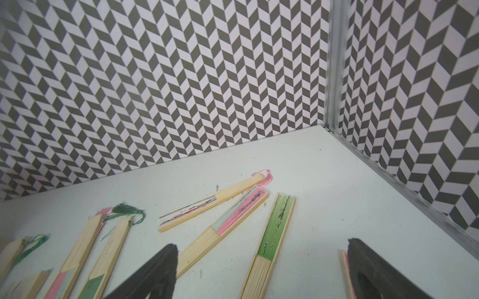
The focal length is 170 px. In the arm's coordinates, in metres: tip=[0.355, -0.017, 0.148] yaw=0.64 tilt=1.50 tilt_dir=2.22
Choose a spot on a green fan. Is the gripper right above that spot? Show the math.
Green fan: at (277, 225)
Where the gripper would land: below the image
Error right in the image ≈ 0.029 m
Error up in the image ≈ 0.112 m
Image right, in the arm's axes = (cos(yaw), sin(yaw)) = (cos(0.64), sin(0.64)) = (0.802, 0.597)
Image up, in the arm's axes = (-sin(yaw), cos(yaw)) = (-0.597, 0.802)
Move = error right × image right + error up × image up = 0.029 × (0.802, 0.597) + 0.112 × (-0.597, 0.802) = (-0.044, 0.107) m
New position = tip + move = (0.355, -0.017) + (-0.044, 0.107) = (0.311, 0.090) m
Distance to move = √((-0.044)² + 0.107²) = 0.116 m
Lined up (within 0.02 m)? 0.116 ≥ 0.02, so no
